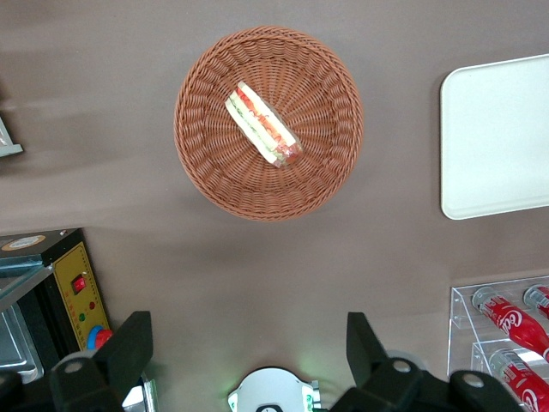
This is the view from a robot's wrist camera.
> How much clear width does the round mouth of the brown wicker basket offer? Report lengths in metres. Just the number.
0.272
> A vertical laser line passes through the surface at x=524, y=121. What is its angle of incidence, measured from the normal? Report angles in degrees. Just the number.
0
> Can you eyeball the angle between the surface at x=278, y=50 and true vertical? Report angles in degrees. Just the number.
26
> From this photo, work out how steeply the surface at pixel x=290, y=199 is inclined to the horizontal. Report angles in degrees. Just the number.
54
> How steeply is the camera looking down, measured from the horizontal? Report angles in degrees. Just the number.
73
